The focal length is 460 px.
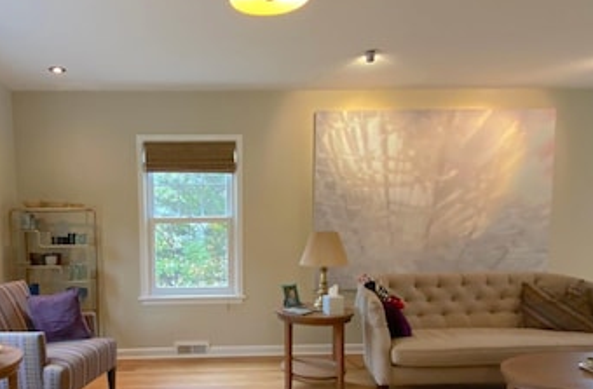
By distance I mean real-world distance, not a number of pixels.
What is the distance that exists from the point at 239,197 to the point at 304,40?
1563mm

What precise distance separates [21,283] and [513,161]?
4.38 m

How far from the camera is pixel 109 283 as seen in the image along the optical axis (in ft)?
13.0

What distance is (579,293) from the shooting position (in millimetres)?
3991

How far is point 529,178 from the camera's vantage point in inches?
188

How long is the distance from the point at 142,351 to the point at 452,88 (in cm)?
375

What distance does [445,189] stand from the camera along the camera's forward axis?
460 cm

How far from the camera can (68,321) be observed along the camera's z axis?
9.74ft

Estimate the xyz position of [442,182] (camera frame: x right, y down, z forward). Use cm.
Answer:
(126, -8, 460)

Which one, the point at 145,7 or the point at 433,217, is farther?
the point at 433,217

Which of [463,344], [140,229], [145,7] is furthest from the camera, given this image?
[140,229]

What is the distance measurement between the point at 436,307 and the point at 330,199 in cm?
127

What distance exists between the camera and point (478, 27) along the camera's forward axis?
3.26 meters

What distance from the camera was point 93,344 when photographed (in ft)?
9.45

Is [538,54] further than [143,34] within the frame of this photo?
Yes

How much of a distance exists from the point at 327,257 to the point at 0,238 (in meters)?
2.70

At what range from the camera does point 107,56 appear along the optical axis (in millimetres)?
3255

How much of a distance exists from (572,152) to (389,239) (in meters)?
1.92

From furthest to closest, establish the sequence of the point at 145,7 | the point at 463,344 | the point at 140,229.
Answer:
the point at 140,229, the point at 463,344, the point at 145,7

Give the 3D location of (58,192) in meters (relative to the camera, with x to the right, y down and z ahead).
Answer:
(-2.20, -0.02, 3.93)

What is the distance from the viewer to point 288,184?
4.38 metres

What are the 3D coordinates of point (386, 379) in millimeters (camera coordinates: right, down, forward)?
(587, 1288, 3257)

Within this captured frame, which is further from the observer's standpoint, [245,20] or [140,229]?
[140,229]
